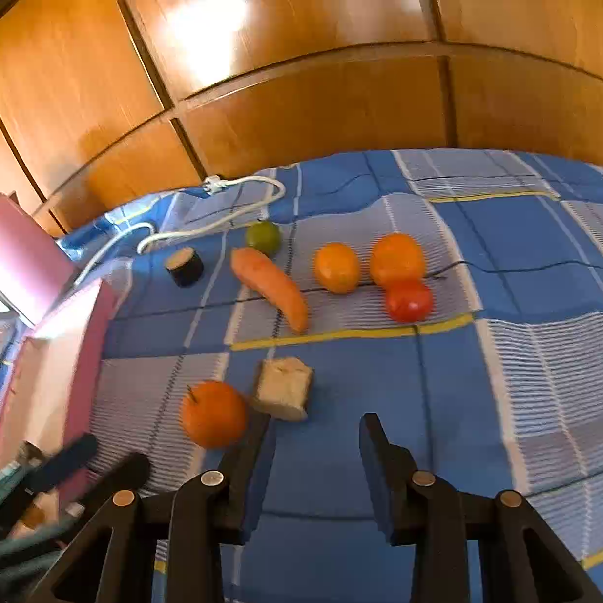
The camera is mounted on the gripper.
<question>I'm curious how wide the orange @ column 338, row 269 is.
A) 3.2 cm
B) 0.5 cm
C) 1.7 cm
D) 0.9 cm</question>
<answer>A</answer>
